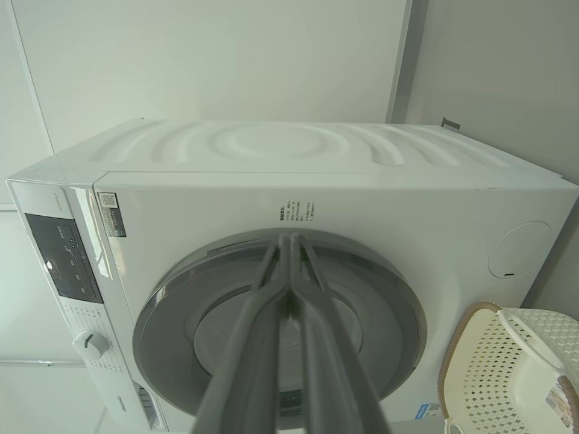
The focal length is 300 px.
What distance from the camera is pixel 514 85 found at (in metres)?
0.519

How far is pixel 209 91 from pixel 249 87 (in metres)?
0.120

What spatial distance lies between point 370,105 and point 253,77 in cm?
38.6

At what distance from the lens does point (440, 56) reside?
707 mm

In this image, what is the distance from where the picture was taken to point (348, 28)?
2.949ft

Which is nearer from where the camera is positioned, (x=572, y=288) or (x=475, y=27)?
(x=572, y=288)

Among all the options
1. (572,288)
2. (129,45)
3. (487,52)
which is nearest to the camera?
(572,288)

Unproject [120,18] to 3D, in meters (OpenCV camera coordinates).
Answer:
(-0.457, -0.538, 0.795)

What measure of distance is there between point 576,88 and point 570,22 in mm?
99

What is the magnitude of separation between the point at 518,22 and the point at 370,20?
1.601ft

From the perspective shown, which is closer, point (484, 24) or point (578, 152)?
point (578, 152)

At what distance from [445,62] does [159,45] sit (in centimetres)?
74.2

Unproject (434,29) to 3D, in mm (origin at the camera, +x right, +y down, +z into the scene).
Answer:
(344, -445, 726)

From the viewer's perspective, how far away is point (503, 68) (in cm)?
54.3

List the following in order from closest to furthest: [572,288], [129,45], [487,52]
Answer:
1. [572,288]
2. [487,52]
3. [129,45]

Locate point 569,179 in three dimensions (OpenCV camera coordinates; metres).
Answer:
(0.408, -0.054, 0.429)

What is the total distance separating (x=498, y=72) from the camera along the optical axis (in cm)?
55.2

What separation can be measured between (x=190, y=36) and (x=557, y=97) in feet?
2.809

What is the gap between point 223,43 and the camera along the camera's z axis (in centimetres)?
86.2

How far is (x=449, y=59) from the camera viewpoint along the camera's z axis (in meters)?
0.680

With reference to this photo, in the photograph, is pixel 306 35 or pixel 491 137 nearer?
pixel 491 137

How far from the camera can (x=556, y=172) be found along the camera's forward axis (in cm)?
44.8

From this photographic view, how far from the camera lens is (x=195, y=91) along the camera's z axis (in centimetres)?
89.3
